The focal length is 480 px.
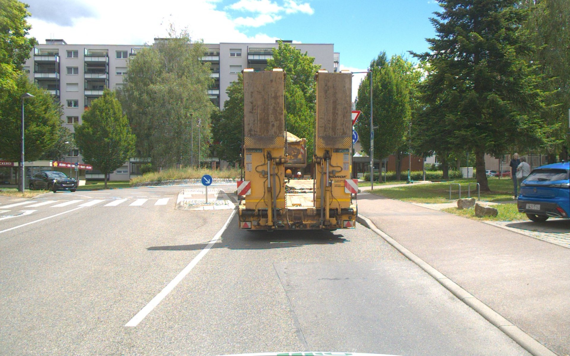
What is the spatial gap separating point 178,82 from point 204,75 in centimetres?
787

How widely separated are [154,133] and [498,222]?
175 ft

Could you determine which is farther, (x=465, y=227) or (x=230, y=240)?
(x=465, y=227)

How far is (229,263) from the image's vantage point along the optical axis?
25.8 ft

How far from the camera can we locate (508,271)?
6909 millimetres

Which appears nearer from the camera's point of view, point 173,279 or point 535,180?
point 173,279

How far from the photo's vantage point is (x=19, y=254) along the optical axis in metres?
8.64

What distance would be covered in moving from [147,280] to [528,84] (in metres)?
23.0

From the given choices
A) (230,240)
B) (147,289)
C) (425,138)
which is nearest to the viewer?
(147,289)

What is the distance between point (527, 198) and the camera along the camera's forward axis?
1160 cm

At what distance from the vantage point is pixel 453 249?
8848 mm

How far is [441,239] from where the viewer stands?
9.93 meters

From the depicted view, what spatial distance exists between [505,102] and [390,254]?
51.5 feet

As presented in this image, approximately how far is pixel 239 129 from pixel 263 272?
54584 mm

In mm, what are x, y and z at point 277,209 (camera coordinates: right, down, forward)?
(-251, 668, 9872)

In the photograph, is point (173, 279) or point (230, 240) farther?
point (230, 240)

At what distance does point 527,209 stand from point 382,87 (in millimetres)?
27494

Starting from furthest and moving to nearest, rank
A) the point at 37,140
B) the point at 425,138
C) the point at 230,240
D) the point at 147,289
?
the point at 37,140, the point at 425,138, the point at 230,240, the point at 147,289

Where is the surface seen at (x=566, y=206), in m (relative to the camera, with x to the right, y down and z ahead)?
(6.10, 0.66, 10.54)

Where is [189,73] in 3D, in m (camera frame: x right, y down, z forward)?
(-13.92, -13.42, 66.53)

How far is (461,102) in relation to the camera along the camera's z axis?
23.4m

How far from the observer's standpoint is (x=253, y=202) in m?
9.95

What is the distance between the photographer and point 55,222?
45.2 ft
